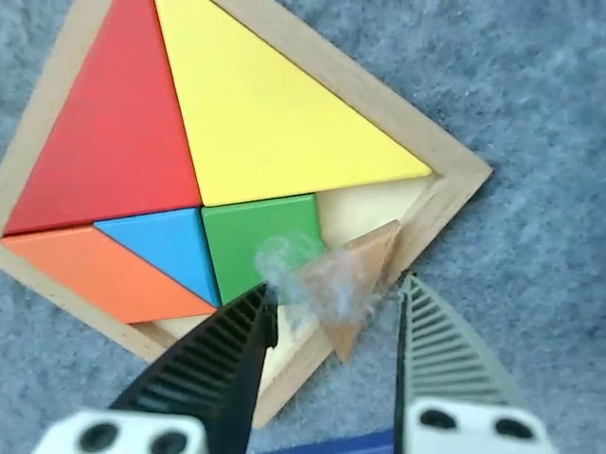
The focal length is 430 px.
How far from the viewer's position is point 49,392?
16.8cm

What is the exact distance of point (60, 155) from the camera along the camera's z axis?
0.418 feet

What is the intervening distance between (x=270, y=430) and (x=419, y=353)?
9.4 centimetres

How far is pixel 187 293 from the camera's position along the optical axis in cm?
13.8

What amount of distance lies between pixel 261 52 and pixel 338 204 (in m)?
0.048

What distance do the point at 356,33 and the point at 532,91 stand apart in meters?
0.051

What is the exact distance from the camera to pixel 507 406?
77 millimetres

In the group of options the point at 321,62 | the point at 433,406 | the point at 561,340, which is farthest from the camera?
the point at 561,340

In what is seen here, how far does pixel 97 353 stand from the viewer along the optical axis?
160mm

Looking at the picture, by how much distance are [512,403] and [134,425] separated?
0.067 meters

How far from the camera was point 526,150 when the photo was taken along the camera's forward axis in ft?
0.406

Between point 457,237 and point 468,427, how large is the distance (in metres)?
0.072

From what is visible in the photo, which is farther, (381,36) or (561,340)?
(561,340)

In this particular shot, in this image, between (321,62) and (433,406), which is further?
(321,62)

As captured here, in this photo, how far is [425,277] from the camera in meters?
0.139

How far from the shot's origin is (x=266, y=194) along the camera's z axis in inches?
4.94

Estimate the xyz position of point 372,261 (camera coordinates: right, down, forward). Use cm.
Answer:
(1.9, 0.9, 11.8)

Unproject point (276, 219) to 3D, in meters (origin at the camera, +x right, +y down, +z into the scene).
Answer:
(-0.008, -0.003, 0.127)

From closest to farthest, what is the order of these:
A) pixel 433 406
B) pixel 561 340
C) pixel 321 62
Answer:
pixel 433 406
pixel 321 62
pixel 561 340

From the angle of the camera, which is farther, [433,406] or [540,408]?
[540,408]

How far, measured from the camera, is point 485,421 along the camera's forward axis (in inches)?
2.88

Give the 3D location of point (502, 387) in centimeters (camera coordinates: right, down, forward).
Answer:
(3.8, 3.0, 8.2)

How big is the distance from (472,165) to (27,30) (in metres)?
0.135
